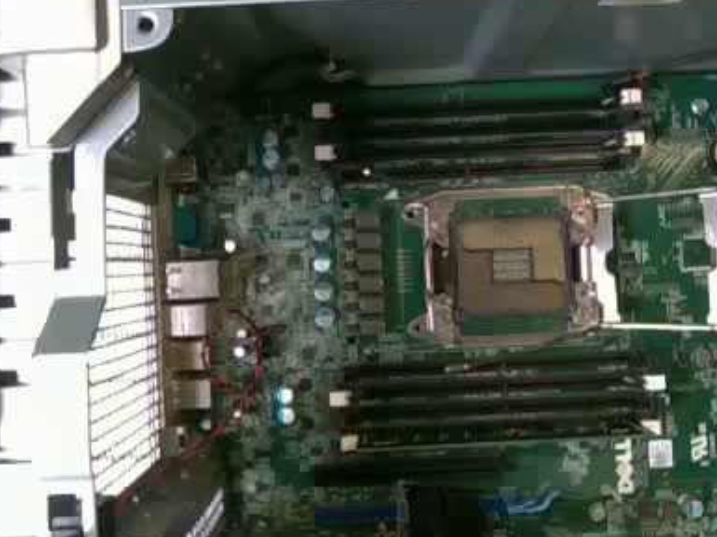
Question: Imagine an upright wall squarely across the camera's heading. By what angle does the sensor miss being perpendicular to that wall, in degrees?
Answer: 1

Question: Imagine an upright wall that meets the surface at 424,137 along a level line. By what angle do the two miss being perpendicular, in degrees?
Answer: 2

